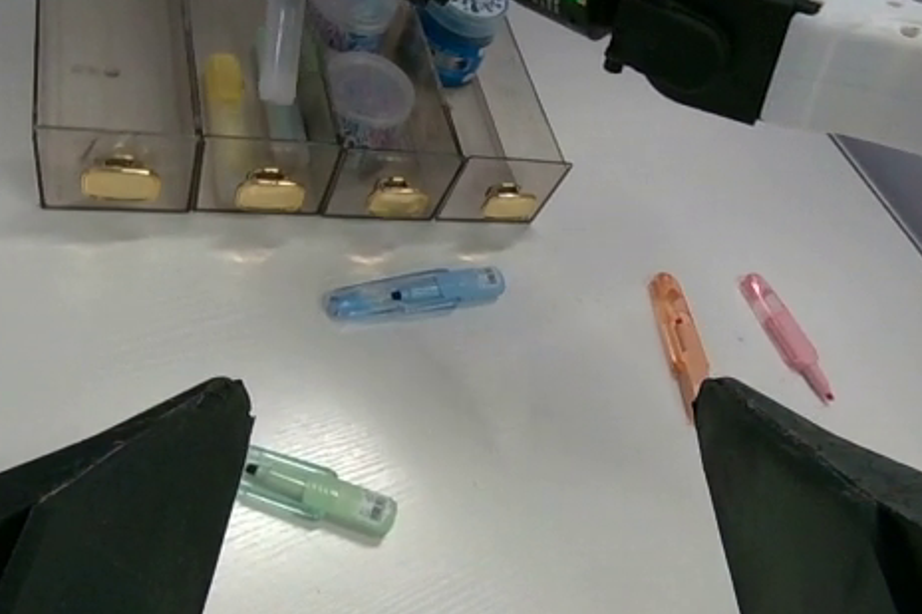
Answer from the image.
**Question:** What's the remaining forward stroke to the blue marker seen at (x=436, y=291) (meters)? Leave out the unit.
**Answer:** 0.235

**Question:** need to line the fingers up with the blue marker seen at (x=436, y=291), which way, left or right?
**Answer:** left

